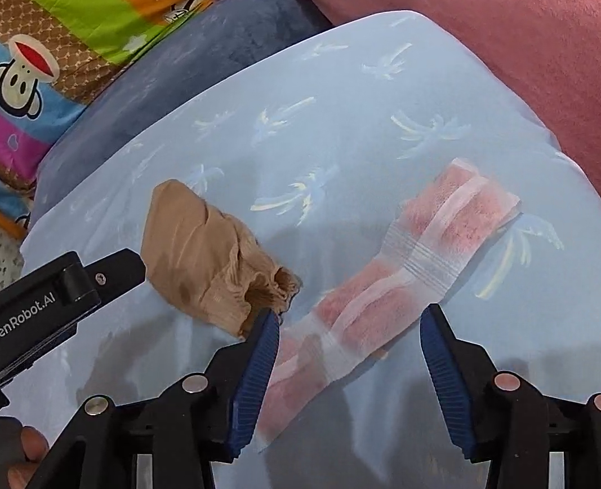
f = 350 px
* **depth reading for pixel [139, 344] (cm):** 20.5
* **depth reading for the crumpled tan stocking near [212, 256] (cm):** 19.4
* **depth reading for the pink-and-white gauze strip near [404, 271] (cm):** 13.9
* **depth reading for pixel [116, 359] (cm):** 21.0
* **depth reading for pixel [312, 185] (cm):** 20.1
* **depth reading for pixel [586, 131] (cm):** 22.0
